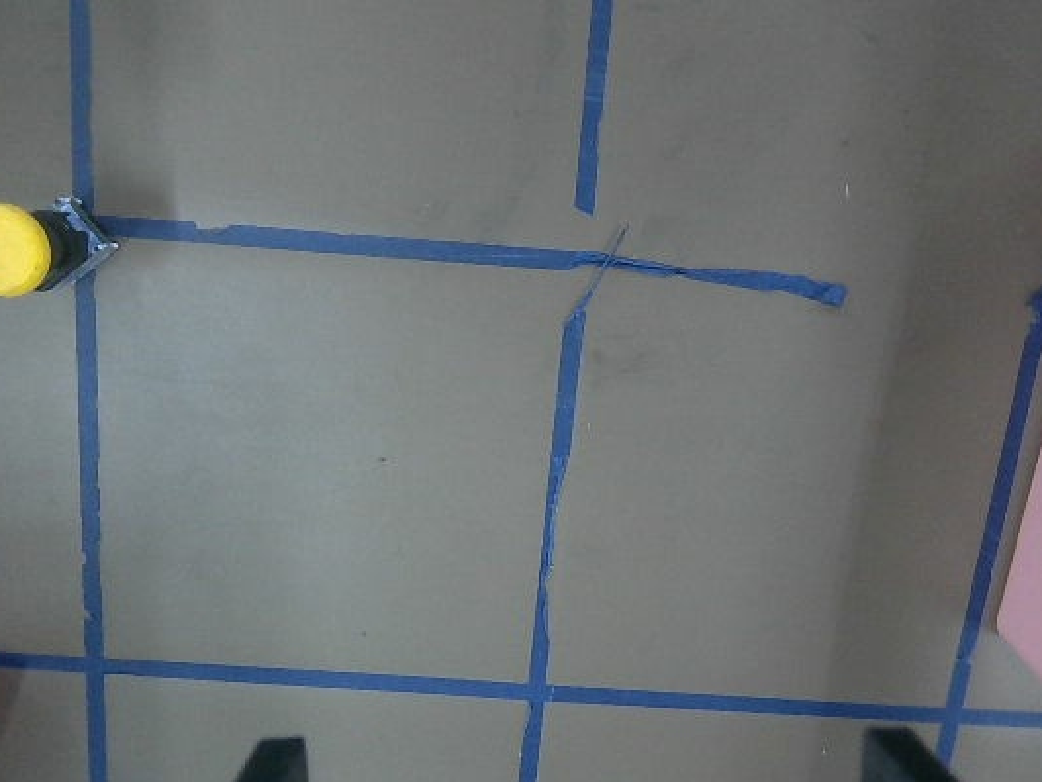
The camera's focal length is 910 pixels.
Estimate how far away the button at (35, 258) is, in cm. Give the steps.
Real size: about 3.3 cm
Edge pixels: (32, 211), (38, 291)
Size in pixels = sqrt((38 - 32)^2 + (291 - 211)^2) = 80 px
Distance from the camera = focal length * real size / size in pixels = 910 * 3.3 / 80 = 37.5 cm
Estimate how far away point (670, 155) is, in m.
0.437
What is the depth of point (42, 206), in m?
0.439
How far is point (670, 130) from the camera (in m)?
0.435
